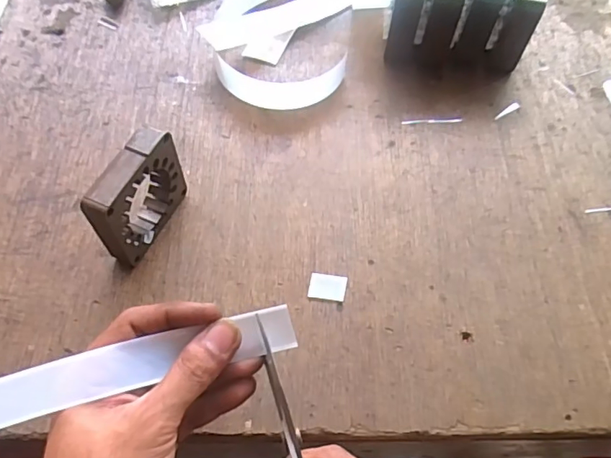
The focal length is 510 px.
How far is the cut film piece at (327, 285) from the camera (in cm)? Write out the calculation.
Edge pixels: (309, 284), (346, 290)
True size ~ 2.7 cm
Size in pixels = sqrt((346 - 309)**2 + (290 - 284)**2) = 37 px
Distance = focal length * true size / size in pixels = 510 * 2.7 / 37 = 37.2 cm
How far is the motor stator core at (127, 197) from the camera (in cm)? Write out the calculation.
Edge pixels: (173, 139), (96, 234)
True size ~ 8.4 cm
Size in pixels = sqrt((173 - 96)**2 + (234 - 139)**2) = 122 px
Distance = focal length * true size / size in pixels = 510 * 8.4 / 122 = 35.1 cm
